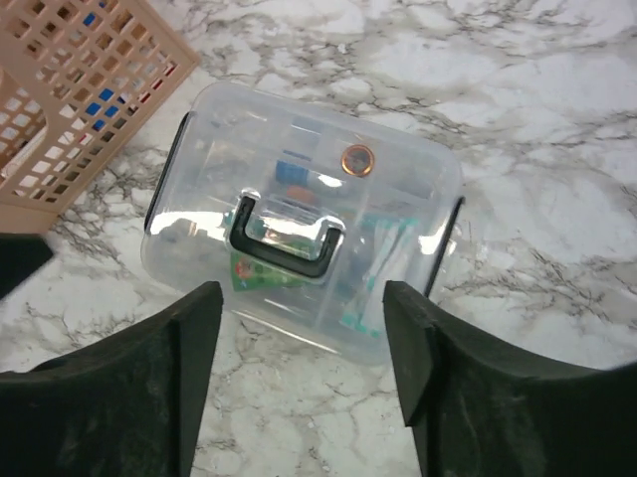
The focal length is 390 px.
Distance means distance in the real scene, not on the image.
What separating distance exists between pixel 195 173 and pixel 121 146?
22.0 centimetres

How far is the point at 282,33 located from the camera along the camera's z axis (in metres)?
0.443

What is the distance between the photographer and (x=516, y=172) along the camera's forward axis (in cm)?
38.9

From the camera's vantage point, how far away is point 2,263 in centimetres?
15.8

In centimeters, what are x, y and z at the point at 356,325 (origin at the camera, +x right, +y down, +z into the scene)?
(2.6, 6.0, 27.8)

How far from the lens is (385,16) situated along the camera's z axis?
0.424m

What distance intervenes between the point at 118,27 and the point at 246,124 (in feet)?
0.577

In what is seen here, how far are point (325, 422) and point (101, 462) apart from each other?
0.368m

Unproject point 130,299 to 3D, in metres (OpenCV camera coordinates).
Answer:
(-0.218, 0.068, 0.449)

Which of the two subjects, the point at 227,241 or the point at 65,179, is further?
the point at 65,179

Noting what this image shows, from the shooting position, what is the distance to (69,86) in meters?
0.360

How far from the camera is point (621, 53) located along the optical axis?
38.1 centimetres

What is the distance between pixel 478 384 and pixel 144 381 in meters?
0.066

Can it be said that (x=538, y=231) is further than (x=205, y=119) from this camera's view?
Yes

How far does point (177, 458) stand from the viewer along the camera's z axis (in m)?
0.101

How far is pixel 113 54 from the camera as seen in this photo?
0.368 m

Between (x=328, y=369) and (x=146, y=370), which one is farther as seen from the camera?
(x=328, y=369)

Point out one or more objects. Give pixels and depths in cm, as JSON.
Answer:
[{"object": "rack", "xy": [70, 99], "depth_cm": 36.9}, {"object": "kit", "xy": [299, 229], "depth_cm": 28.6}]
